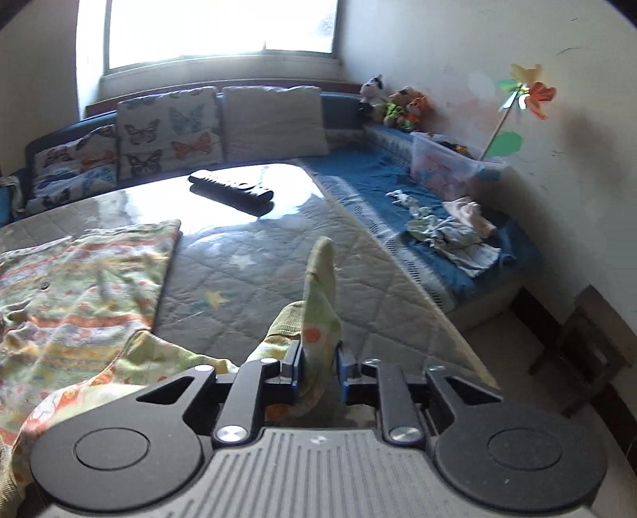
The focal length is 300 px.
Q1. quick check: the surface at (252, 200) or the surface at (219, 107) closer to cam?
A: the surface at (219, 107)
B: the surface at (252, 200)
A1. B: the surface at (252, 200)

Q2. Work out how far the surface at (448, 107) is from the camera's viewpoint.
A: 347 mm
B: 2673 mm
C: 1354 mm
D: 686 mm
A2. C: 1354 mm

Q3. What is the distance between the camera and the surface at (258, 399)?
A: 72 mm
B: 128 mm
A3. A: 72 mm

